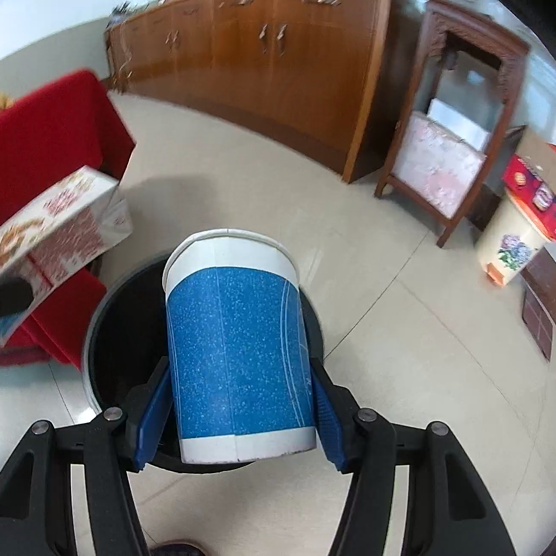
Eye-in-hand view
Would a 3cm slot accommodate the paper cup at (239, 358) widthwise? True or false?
False.
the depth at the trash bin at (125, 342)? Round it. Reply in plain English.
The trash bin at (125, 342) has a depth from the camera of 30cm.
